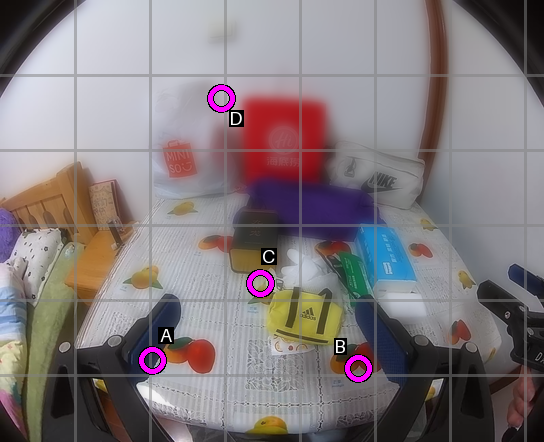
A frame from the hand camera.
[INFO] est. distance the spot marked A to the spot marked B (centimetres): 27.9
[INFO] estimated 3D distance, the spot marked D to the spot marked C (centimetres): 57.0
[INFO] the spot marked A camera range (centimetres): 6.8
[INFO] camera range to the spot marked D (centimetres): 54.9
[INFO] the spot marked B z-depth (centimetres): 23.5
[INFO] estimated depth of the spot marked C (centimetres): 36.1
